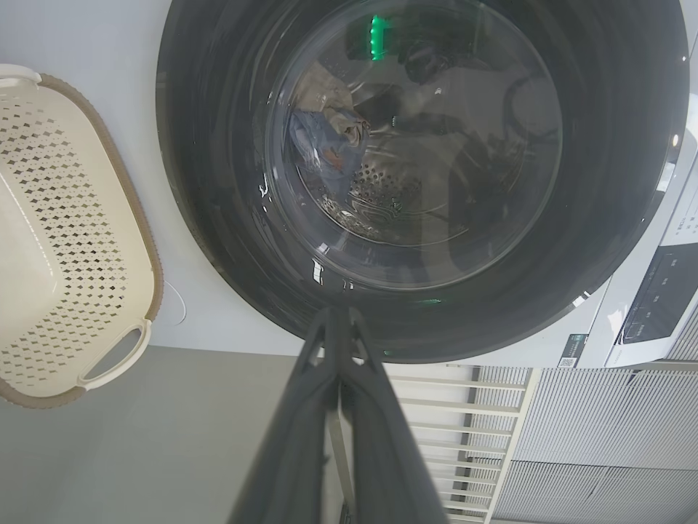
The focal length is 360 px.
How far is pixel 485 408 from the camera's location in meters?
1.479

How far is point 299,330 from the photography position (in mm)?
423

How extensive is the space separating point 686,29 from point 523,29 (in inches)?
4.64

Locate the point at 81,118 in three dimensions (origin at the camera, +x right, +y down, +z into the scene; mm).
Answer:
(-265, -141, 335)

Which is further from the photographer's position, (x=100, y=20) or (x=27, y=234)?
(x=27, y=234)

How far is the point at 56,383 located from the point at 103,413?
206 millimetres

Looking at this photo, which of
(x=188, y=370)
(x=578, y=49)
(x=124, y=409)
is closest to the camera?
(x=578, y=49)

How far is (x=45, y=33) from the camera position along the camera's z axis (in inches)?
12.74

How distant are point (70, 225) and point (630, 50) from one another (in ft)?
1.893

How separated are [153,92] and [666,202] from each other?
0.511 metres

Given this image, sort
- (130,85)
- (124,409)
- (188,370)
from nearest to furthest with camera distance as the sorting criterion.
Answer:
(130,85) → (124,409) → (188,370)

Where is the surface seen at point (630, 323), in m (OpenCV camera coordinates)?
(0.337, 0.074, 0.417)

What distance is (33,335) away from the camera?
0.409 meters

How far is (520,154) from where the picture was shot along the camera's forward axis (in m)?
0.332

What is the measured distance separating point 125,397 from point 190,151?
0.450 meters

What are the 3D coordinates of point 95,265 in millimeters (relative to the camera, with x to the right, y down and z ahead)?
(-321, 5, 440)

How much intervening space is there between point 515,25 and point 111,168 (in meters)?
0.414

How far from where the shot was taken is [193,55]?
11.25 inches

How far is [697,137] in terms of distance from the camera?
0.952 ft

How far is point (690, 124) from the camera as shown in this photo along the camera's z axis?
0.283m

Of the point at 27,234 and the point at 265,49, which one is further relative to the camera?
the point at 27,234

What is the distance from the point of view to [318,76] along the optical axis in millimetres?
331
